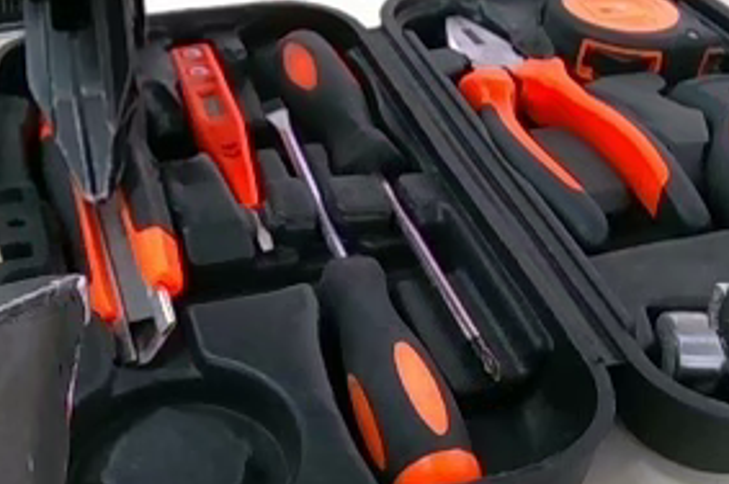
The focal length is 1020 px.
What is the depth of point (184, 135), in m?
0.35
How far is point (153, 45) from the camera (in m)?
0.39
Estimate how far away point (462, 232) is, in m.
0.30
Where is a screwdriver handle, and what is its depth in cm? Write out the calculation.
Position in the image: (408, 420)
Opposite edges: (347, 391), (432, 360)
Size in the image = √((432 − 347)² + (391 − 360)²) = 90 px
Physical size ≈ 2.3 cm
Distance = focal length × physical size ÷ size in the image = 1020 × 2.3 ÷ 90 = 26.1 cm
